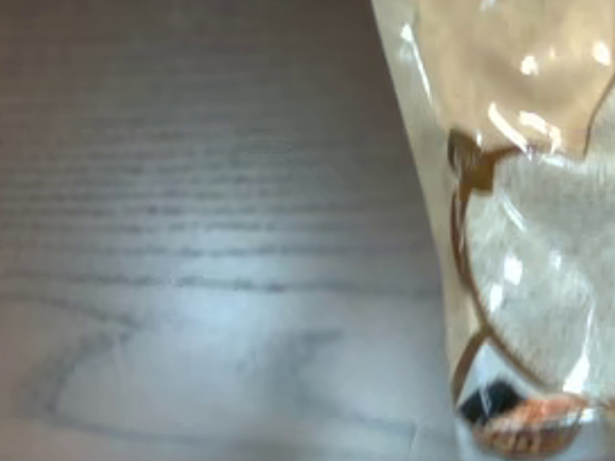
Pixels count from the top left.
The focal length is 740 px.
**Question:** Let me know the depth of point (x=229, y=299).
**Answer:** 26.7 centimeters.

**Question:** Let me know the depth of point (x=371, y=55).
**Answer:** 22.5 centimeters.

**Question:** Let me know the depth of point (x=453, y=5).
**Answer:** 20.5 centimeters.

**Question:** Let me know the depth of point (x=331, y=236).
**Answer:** 25.0 centimeters.

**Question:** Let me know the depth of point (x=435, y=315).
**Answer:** 25.4 centimeters.

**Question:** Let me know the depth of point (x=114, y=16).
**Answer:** 23.6 centimeters.

